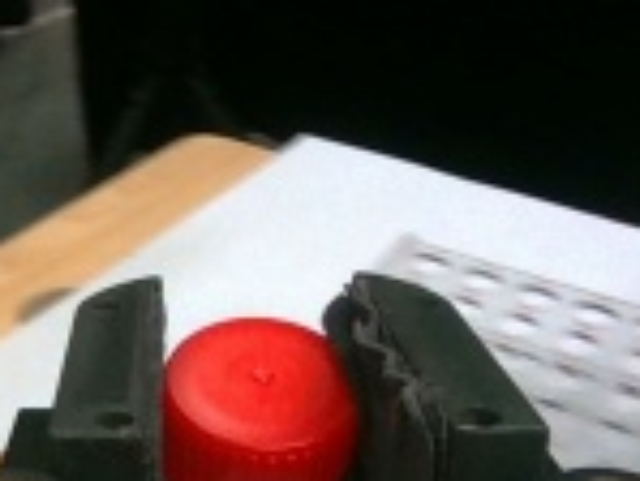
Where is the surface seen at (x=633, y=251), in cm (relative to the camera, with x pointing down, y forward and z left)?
(0.8, 58.3, -17.9)

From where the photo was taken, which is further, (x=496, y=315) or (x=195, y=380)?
(x=496, y=315)

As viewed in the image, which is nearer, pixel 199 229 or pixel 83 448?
pixel 83 448

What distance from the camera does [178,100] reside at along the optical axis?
1660mm

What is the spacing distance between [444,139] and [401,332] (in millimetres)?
1247

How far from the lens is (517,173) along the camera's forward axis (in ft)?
4.100

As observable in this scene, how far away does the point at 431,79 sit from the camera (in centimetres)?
129.5

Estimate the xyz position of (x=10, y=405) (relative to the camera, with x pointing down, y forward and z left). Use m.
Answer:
(0.080, 0.432, 0.150)

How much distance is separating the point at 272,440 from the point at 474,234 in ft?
1.704

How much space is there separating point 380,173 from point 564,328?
0.284 m

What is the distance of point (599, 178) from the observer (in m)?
1.168

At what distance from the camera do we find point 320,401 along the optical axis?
3.50 inches

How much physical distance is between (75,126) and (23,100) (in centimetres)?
22.4

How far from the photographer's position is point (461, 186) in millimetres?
646

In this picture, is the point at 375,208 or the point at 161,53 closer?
the point at 375,208

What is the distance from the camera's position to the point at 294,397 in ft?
0.290

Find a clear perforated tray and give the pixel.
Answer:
(582, 362)

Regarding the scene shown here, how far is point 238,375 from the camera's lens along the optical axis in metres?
0.090
